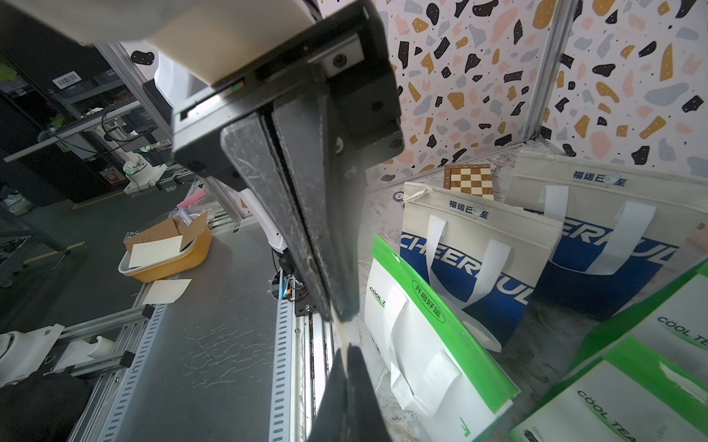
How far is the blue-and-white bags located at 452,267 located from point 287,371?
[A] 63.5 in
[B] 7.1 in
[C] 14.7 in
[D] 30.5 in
C
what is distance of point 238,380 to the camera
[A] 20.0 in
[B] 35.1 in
A
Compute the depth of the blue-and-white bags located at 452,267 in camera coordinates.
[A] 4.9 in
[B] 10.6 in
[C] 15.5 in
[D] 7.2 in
C
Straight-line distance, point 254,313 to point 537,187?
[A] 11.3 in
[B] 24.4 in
B
